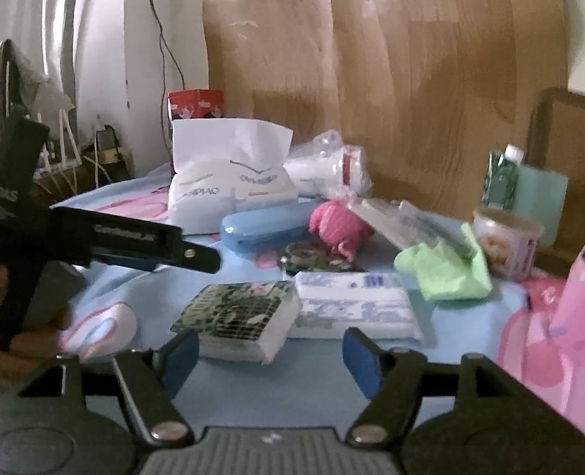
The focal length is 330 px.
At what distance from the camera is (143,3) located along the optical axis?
669 millimetres

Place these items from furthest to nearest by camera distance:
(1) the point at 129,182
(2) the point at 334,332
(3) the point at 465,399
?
(1) the point at 129,182, (2) the point at 334,332, (3) the point at 465,399

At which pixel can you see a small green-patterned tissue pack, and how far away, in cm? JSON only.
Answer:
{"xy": [242, 320], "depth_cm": 18.7}

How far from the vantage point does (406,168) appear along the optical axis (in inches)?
21.96

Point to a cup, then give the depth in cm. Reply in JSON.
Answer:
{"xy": [507, 242], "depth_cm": 29.0}

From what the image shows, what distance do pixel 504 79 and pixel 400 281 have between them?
39.3 centimetres

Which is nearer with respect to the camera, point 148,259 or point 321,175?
point 148,259

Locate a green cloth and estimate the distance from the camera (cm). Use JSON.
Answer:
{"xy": [445, 266], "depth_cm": 26.2}

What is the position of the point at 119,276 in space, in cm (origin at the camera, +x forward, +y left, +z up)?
(30.1, 16.9, -3.8)

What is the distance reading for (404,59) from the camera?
0.49m

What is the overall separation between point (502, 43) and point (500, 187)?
228 mm

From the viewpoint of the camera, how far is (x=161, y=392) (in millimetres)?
67

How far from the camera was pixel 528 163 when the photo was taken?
416 millimetres

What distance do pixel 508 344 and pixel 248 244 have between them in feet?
0.82

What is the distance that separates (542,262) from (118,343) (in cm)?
45.2

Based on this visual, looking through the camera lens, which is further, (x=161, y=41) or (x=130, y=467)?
(x=161, y=41)

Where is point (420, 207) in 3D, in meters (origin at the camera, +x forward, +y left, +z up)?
(0.558, -0.223, 0.053)

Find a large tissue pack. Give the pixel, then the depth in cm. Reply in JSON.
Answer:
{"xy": [228, 180], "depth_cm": 39.6}

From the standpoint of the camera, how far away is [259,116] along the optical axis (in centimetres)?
71.4

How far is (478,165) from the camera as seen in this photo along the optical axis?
1.578 ft

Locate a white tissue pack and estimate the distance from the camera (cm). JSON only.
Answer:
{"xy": [355, 307], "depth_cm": 23.6}

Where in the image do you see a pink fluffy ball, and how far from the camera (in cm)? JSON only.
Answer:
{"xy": [339, 228], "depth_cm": 31.7}

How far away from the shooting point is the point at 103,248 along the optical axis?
0.551 feet
